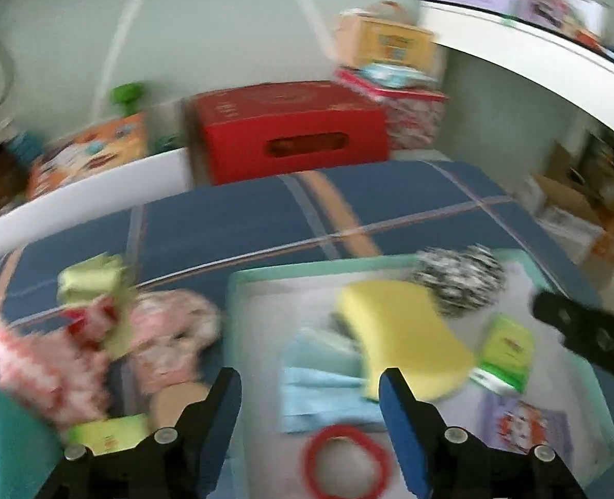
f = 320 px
How far away from the viewer does the surface at (x=240, y=113) sit, in mm?
488 mm
How far away from the viewer does the surface at (x=48, y=291) sit, in mm?
259 mm
How far away from the viewer does the surface at (x=158, y=397) sit, in mm?
181 mm
